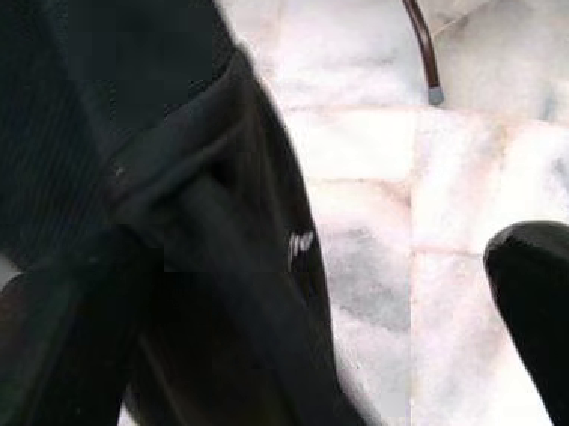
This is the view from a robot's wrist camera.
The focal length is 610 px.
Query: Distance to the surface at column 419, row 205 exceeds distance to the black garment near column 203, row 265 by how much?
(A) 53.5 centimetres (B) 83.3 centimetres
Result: B
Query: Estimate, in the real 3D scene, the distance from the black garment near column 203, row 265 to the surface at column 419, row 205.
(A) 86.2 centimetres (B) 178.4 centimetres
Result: A
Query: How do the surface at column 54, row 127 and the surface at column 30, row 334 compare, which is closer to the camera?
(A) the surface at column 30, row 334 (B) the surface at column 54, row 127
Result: A
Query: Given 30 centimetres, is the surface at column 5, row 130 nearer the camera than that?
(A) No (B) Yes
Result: B
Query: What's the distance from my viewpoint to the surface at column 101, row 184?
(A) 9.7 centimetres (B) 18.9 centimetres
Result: A
